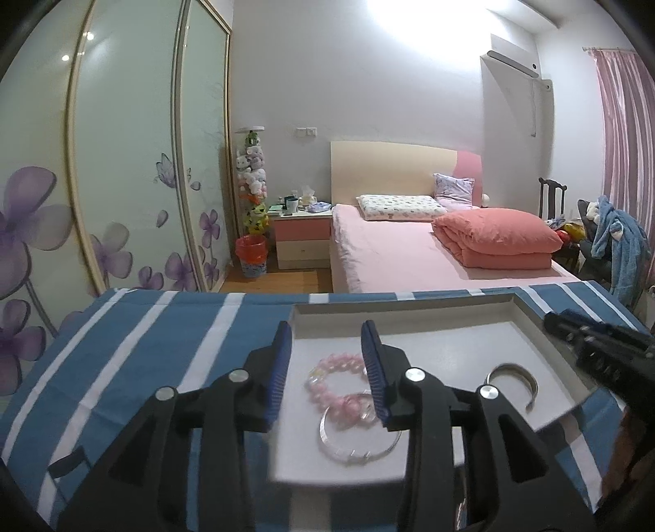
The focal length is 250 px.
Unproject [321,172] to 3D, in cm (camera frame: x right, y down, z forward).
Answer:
(-4.9, -82.1, 206.9)

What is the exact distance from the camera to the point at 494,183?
2103 millimetres

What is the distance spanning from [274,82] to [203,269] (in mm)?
1657

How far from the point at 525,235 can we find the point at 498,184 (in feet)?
5.00

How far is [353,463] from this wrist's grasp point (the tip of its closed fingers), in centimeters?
11.9

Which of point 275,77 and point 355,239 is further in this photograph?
point 275,77

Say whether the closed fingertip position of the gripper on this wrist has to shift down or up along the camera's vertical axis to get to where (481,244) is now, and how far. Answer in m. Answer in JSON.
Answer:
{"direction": "up", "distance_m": 0.140}

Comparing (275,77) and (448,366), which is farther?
(275,77)

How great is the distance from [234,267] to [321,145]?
1.30m

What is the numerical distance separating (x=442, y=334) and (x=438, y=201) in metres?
1.98

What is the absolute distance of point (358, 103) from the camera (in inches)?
71.49

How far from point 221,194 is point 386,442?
2.06 metres

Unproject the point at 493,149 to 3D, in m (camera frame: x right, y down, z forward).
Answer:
(1.714, -1.211, 1.955)

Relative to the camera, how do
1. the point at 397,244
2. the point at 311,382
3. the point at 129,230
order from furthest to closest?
1. the point at 397,244
2. the point at 129,230
3. the point at 311,382

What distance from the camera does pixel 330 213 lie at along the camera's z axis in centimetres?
191.4

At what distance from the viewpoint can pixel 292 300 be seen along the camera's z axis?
0.36 meters

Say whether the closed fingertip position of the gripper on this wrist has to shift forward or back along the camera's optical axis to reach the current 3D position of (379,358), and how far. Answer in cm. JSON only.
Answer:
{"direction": "back", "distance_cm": 4.1}

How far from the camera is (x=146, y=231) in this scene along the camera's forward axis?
961mm

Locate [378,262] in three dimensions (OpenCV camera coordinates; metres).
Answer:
(0.248, -0.022, 1.186)

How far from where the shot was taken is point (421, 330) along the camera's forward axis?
29.2 centimetres

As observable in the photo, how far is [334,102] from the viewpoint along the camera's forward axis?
5.941ft

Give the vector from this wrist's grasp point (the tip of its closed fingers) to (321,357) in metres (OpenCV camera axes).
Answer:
(-0.006, 0.062, 0.130)

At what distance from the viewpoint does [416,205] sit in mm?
1790

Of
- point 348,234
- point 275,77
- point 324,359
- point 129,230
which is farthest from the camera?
point 275,77

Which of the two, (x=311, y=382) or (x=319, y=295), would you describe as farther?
(x=319, y=295)

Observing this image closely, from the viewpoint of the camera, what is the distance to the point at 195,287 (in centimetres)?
147.0

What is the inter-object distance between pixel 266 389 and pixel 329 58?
240.5cm
